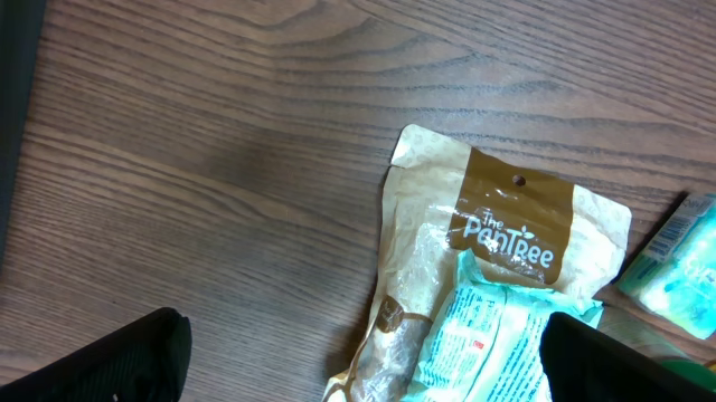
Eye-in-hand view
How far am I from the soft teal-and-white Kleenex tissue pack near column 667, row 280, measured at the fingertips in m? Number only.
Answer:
0.22
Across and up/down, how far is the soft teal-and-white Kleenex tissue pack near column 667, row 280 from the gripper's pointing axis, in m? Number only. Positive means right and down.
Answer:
[0.18, 0.06]
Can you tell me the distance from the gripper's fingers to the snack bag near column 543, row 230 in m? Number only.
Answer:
0.16
